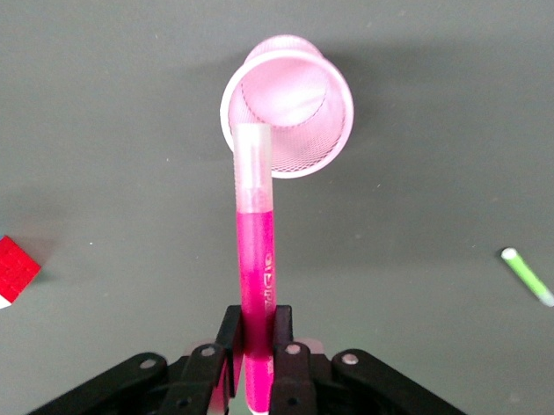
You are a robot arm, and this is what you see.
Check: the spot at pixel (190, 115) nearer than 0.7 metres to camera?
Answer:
Yep.
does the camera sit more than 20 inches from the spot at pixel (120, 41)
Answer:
Nope.
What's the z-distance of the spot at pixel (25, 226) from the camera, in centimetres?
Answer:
Roughly 40.0 centimetres.
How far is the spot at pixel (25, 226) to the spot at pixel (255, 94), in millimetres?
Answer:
Roughly 315 millimetres.
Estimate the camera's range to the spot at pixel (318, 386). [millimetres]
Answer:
Roughly 107 millimetres.
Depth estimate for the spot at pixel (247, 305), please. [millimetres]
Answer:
Roughly 142 millimetres.
